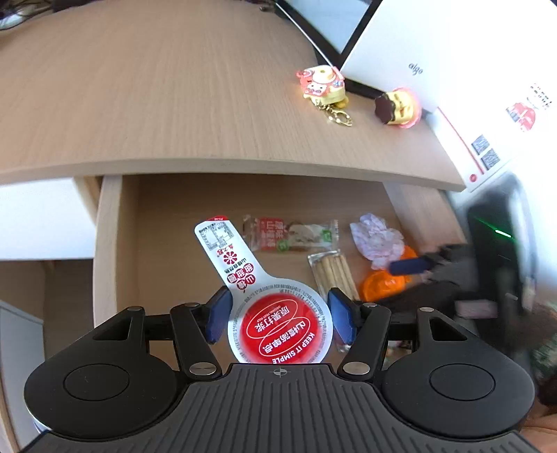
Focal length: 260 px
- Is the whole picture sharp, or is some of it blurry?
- Most of it is fairly sharp, but the dark object on the right side is blurry.
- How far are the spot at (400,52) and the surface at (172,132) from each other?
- Approximately 30.3 centimeters.
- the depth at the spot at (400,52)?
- Approximately 26.1 centimeters.
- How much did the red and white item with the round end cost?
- Can't tell from the photo.
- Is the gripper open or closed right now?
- The gripper's two fingers are apart, with the red and white round-ended item between them.
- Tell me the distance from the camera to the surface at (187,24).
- Approximately 33.7 centimeters.
